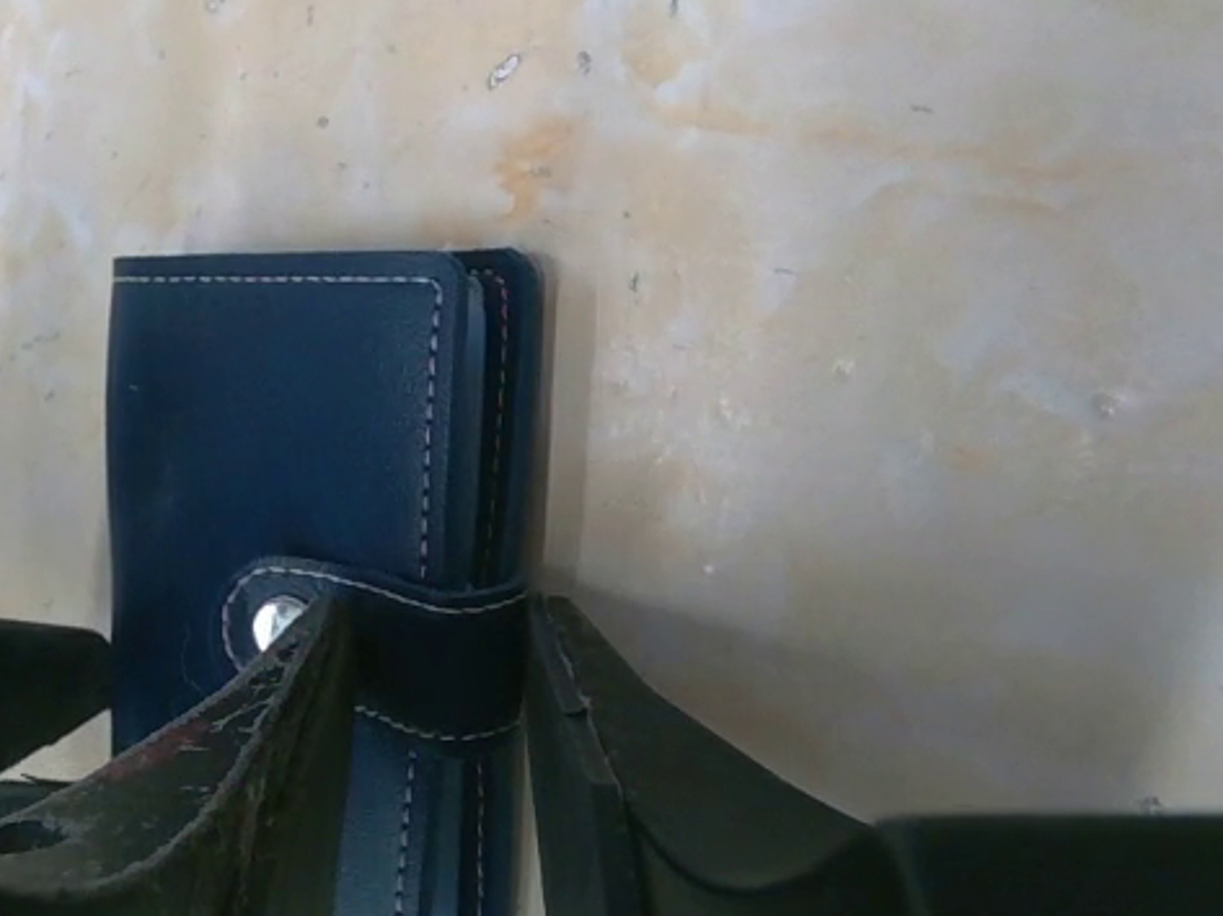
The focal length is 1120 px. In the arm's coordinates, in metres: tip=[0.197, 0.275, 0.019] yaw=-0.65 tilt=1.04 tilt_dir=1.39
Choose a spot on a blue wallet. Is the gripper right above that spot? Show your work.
Blue wallet: at (319, 371)
Spot straight below the gripper: (446, 616)
Offset right in the picture ≈ -0.019 m
Offset up in the picture ≈ 0.033 m
Picture right, in the arm's axes = (cos(yaw), sin(yaw)) = (cos(-0.65), sin(-0.65)) = (0.796, -0.605)
Picture up, in the arm's axes = (-sin(yaw), cos(yaw)) = (0.605, 0.796)
Move = offset right × picture right + offset up × picture up = -0.019 × (0.796, -0.605) + 0.033 × (0.605, 0.796) = (0.005, 0.038) m
New position = tip + move = (0.197, 0.275) + (0.005, 0.038) = (0.202, 0.313) m
Distance to move = √(0.005² + 0.038²) = 0.038 m
Lined up (within 0.02 m)? 0.038 ≥ 0.02, so no
